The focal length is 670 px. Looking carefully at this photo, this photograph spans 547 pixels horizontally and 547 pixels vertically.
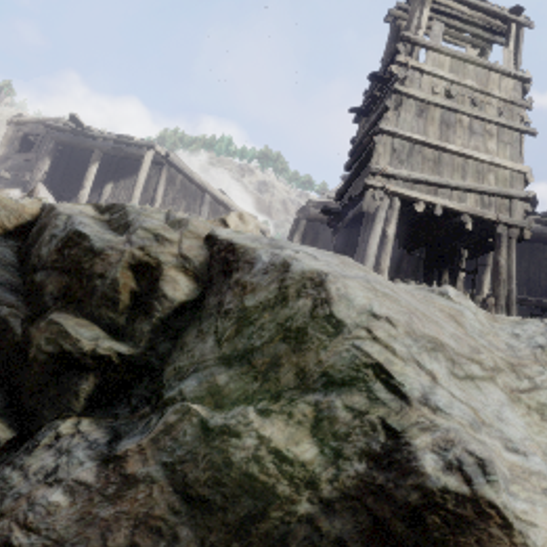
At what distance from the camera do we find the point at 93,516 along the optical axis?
4.33 m

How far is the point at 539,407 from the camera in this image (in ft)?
17.8

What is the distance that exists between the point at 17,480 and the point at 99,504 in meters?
0.70

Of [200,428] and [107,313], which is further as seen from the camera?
[107,313]

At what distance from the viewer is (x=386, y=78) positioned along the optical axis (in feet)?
48.1

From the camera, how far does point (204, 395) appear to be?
4.80 meters

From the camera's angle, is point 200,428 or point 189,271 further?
point 189,271

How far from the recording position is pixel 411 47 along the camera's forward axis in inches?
580

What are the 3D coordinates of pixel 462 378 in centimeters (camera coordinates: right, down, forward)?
(130, 70, 459)

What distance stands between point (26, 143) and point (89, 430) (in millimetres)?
32971

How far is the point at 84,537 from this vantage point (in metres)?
4.27

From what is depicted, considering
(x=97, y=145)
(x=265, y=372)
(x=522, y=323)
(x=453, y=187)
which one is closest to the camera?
(x=265, y=372)

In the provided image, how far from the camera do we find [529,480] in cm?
385

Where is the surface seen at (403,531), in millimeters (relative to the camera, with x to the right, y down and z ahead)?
(698, 1278, 3662)

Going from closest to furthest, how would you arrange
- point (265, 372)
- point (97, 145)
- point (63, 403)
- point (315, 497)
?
point (315, 497)
point (265, 372)
point (63, 403)
point (97, 145)

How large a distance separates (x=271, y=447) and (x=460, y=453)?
3.36 ft

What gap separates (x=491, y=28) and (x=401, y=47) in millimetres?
3756

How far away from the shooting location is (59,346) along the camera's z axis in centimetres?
542

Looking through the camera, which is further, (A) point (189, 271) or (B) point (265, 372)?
(A) point (189, 271)

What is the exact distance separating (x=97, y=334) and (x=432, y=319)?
2.47m

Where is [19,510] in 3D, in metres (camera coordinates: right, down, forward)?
(-1.34, 1.26, 4.51)

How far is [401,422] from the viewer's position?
393 cm

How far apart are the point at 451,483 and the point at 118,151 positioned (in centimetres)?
3120
